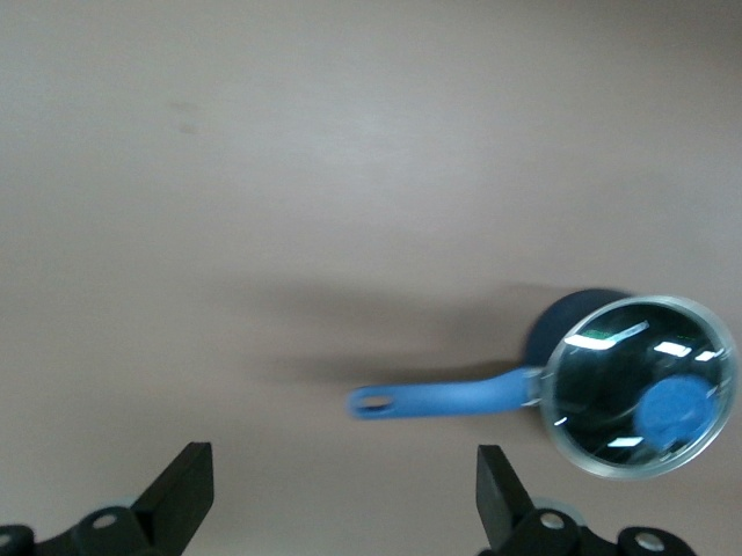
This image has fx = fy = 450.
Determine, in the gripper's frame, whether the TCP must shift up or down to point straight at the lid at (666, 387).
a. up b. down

b

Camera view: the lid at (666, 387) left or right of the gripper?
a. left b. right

b

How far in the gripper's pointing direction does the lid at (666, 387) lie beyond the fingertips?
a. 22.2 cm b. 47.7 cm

a

